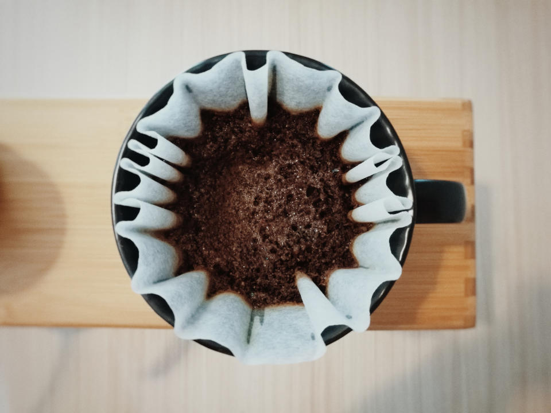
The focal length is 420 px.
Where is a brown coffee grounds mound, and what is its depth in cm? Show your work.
Pixel: (263, 205)
Edges: (244, 105), (282, 303)
Span in the image = √((282 − 244)² + (303 − 105)²) = 202 px
Physical span ≈ 8.8 cm
Depth = focal length × physical span / span in the image = 420 × 8.8 / 202 = 18.3 cm
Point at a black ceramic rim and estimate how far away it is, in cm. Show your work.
Pixel: (377, 137)
Edges: (113, 193), (411, 174)
Span in the image = √((411 − 113)² + (193 − 174)²) = 299 px
Physical span ≈ 10.6 cm
Depth = focal length × physical span / span in the image = 420 × 10.6 / 299 = 14.9 cm
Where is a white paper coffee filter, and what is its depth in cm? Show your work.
Pixel: (231, 308)
Edges: (242, 53), (283, 361)
Span in the image = √((283 − 242)² + (361 − 53)²) = 311 px
Physical span ≈ 11.4 cm
Depth = focal length × physical span / span in the image = 420 × 11.4 / 311 = 15.4 cm
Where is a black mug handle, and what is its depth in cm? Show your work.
Pixel: (439, 201)
Edges: (416, 198), (466, 205)
Span in the image = √((466 − 416)² + (205 − 198)²) = 50 px
Physical span ≈ 1.8 cm
Depth = focal length × physical span / span in the image = 420 × 1.8 / 50 = 15.1 cm
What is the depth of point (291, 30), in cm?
26.3
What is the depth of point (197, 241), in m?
0.18
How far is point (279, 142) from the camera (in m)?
0.18
